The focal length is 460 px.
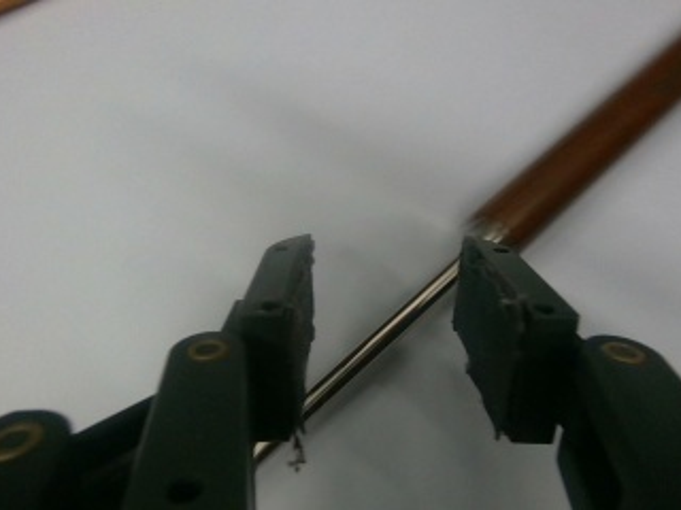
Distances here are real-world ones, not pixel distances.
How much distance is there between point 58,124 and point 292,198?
0.275 feet

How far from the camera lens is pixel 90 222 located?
14.3cm

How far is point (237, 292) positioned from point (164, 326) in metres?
0.023

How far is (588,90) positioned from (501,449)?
0.124 metres

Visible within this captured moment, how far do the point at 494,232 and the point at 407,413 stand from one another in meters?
0.056

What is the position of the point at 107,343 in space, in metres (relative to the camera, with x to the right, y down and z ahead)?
(-0.067, 0.025, 0.132)

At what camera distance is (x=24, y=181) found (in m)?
0.147

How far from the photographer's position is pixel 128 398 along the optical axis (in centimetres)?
12.8

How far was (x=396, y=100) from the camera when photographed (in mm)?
158

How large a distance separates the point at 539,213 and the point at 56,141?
0.513ft

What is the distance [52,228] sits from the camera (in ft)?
0.468

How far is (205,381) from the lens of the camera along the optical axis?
0.062 meters

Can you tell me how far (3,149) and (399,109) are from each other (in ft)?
0.432

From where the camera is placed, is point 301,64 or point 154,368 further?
point 301,64

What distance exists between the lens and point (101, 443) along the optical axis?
2.41 inches

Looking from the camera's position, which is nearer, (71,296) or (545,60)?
(71,296)

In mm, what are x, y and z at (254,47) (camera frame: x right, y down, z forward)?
(-31, -74, 164)

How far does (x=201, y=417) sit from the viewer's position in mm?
56

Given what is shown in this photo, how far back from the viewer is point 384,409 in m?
0.129

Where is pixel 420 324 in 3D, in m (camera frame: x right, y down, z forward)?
(0.023, 0.020, 0.136)

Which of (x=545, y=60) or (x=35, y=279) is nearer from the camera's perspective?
(x=35, y=279)
